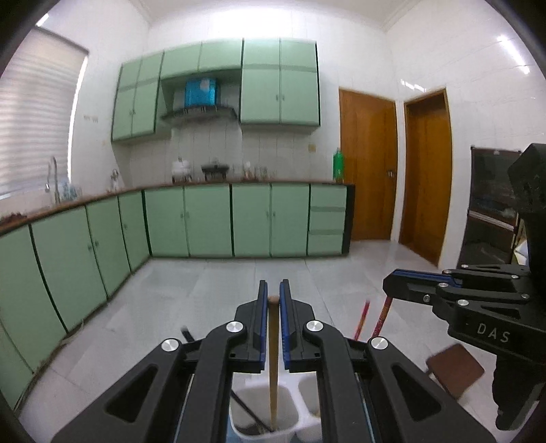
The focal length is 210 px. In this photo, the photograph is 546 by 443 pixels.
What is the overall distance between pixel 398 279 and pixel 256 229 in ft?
6.054

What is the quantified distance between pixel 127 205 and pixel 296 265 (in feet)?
5.417

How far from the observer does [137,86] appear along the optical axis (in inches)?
59.41

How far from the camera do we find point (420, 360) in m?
0.739

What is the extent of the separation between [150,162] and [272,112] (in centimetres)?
159.2

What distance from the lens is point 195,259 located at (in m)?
2.030

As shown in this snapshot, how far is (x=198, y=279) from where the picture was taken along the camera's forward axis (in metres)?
1.647

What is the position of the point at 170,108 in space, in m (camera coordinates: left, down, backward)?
(1.198, -1.444, -1.935)

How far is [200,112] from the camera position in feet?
5.523

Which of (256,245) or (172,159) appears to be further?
(172,159)

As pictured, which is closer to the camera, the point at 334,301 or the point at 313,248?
the point at 334,301

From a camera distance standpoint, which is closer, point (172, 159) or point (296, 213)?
point (296, 213)

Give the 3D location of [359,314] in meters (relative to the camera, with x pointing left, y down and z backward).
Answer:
(-0.563, 0.538, -1.204)

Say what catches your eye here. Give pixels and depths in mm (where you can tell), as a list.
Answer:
- plain wooden chopstick (273, 340)
- white utensil holder (288, 401): 176 mm
- black chopstick (246, 409): 168 mm
- brown stool (456, 369)

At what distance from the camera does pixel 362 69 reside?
194.9cm

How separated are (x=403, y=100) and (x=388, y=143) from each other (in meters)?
0.720

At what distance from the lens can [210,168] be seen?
6.401 ft

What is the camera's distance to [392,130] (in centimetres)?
221.5
